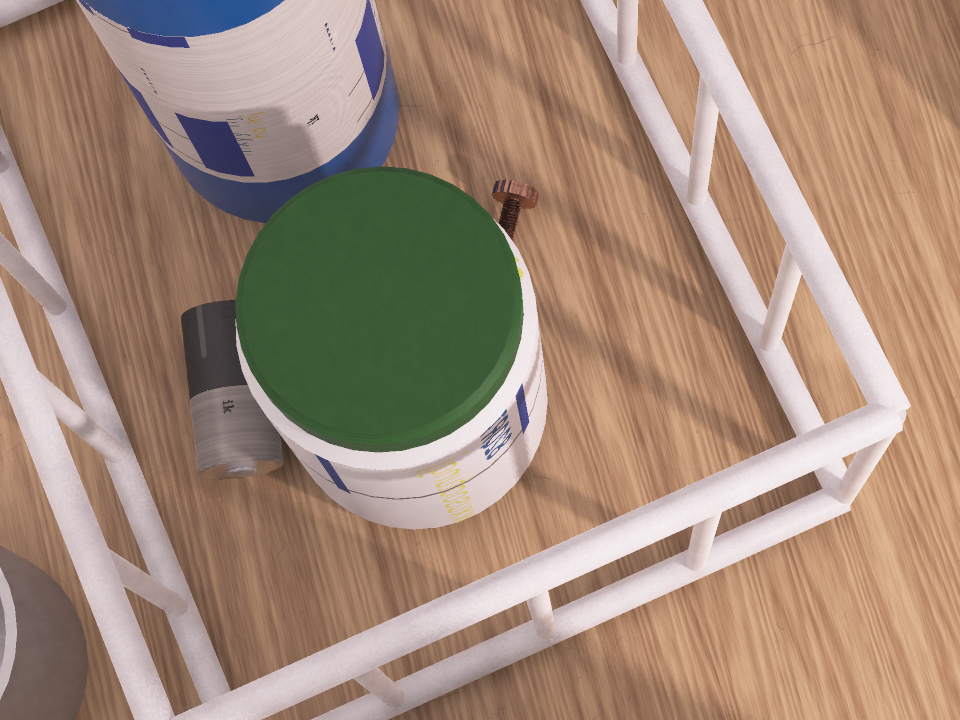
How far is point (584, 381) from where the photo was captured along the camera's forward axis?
25.07 inches

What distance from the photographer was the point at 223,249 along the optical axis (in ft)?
2.15

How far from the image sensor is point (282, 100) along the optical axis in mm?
561

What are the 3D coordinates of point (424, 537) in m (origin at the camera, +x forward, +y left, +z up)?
(0.628, 0.017, -0.054)

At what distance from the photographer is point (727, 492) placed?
1.644 ft

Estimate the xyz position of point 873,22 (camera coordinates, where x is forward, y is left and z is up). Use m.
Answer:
(0.660, -0.126, 0.108)

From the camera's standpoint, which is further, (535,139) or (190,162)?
(535,139)

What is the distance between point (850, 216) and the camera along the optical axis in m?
0.65

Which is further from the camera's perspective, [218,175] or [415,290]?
[218,175]

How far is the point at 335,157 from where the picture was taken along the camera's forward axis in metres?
0.62

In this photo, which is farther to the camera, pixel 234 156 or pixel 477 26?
pixel 477 26

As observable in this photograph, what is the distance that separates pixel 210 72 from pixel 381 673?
16.4cm

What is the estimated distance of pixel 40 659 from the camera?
0.57 m

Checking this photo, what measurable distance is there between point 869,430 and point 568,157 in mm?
185

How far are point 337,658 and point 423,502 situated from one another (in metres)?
0.09

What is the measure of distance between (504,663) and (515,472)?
5.6 centimetres

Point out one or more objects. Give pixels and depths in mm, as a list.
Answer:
- jar (395, 345): 520 mm

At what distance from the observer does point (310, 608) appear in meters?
0.62
